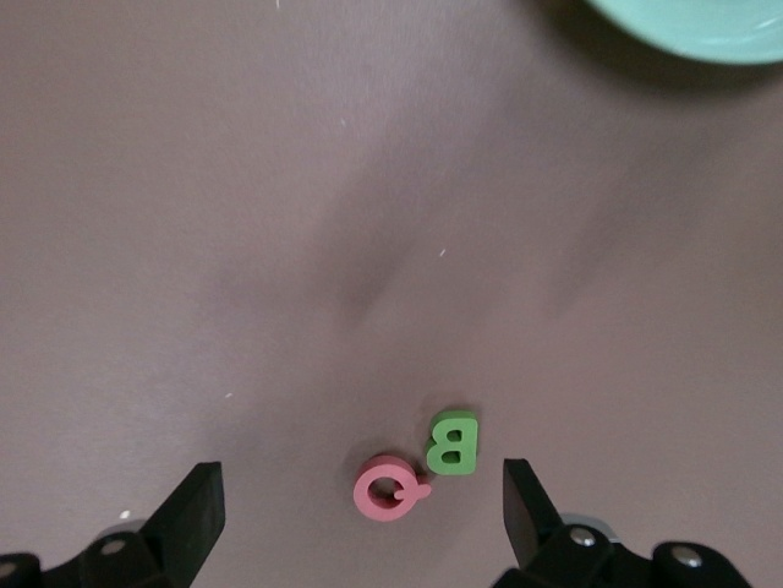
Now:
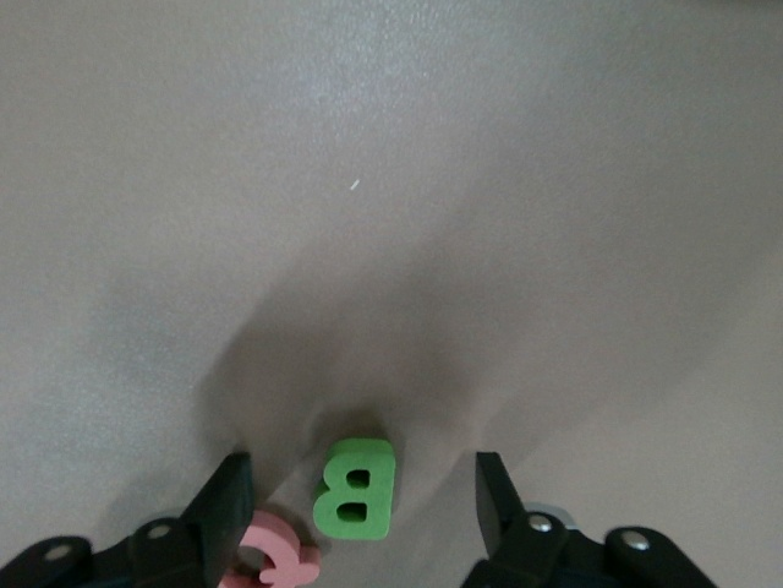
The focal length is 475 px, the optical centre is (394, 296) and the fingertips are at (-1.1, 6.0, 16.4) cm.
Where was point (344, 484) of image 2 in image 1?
[445, 439]
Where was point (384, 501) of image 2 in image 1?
[471, 450]
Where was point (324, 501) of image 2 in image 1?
[433, 451]
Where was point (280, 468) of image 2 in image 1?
[400, 428]
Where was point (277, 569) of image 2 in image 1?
[404, 489]
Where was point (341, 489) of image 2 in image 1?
[444, 442]
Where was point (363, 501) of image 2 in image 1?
[458, 450]
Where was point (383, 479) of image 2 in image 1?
[470, 435]
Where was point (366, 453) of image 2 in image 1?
[459, 420]
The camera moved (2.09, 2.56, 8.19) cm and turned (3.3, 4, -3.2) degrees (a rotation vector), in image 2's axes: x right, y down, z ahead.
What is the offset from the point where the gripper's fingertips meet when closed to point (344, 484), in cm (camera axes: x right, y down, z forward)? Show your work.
Same point in image 1: (445, 439)
Lens distortion: small
With the camera's turn undone = (445, 439) rotated by (-3.3, -4, 3.2) degrees = (403, 470)
Shift in x = 403 − 344 = 59 px
Pixels from centre = 403 − 394 = 9 px
Depth = (focal length × move right − pixels from centre × move ahead) ÷ shift = (475 × 2.09 − 9 × 8.19) ÷ 59 = (992.75 − 73.71) ÷ 59 = 919.04 ÷ 59 = 15.6 cm
Right of the camera = (x − centre x) × depth ÷ focal length = (344 − 394) × 15.6 ÷ 475 = -1.6 cm
Down from the camera = (y − centre y) × depth ÷ focal length = (484 − 296) × 15.6 ÷ 475 = 6.2 cm
Offset = (right, down, depth) − fingertips = (-1.6, 6.2, 15.6) − (-1.1, 6.0, 16.4) = (-0.5, 0.2, -0.8) cm
Between the fingers? yes
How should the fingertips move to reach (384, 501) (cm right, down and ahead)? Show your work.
Same point in image 1: (471, 450)
Lens distortion: small
With the camera's turn undone = (471, 450) rotated by (-3.3, -4, 3.2) degrees = (429, 483)
Shift in x = 429 − 384 = 45 px
Pixels from centre = 429 − 394 = 35 px
Depth = (focal length × move right − pixels from centre × move ahead) ÷ shift = (475 × 2.09 − 35 × 8.19) ÷ 45 = (992.75 − 286.65) ÷ 45 = 706.1 ÷ 45 = 15.7 cm
Right of the camera = (x − centre x) × depth ÷ focal length = (384 − 394) × 15.7 ÷ 475 = -0.3 cm
Down from the camera = (y − centre y) × depth ÷ focal length = (501 − 296) × 15.7 ÷ 475 = 6.8 cm
Offset = (right, down, depth) − fingertips = (-0.3, 6.8, 15.7) − (-1.1, 6.0, 16.4) = (0.8, 0.8, -0.7) cm
Between the fingers? yes
